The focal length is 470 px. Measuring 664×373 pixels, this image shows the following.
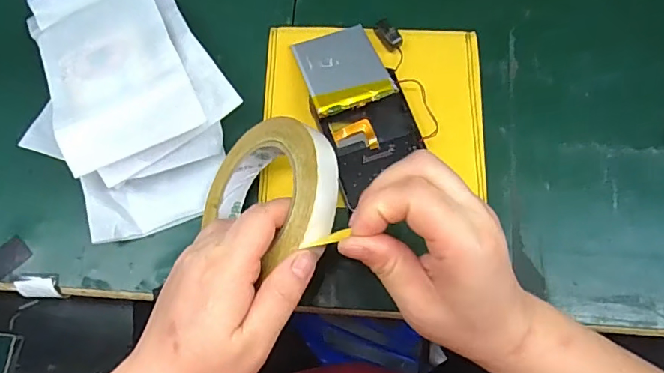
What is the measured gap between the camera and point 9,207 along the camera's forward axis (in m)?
0.362

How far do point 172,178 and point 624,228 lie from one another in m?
0.346

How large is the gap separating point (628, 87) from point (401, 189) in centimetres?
26.8

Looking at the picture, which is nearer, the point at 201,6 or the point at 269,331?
the point at 269,331

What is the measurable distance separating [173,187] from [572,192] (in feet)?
1.006

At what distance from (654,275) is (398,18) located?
0.917ft

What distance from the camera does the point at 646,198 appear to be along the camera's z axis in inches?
14.20

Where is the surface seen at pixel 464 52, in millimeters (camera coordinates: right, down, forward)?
(109, -111, 388)

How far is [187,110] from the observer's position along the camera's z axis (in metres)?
0.321

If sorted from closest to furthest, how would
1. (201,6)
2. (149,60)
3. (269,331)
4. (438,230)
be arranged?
(438,230) < (269,331) < (149,60) < (201,6)

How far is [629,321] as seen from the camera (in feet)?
1.102

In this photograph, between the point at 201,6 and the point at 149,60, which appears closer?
the point at 149,60

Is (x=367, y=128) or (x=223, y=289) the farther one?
(x=367, y=128)

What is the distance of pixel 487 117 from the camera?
0.375 metres

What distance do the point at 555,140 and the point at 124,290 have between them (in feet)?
1.141

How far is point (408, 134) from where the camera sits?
1.202ft

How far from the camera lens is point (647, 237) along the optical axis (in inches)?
13.92

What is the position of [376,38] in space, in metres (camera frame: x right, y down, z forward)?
(0.037, -0.122, 0.390)

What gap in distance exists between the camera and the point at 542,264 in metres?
0.346

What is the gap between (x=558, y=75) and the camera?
388mm

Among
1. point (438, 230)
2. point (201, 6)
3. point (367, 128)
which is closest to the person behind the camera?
point (438, 230)

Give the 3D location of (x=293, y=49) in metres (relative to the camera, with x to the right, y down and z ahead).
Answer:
(-0.032, -0.112, 0.385)

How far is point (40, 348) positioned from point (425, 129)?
1.087m
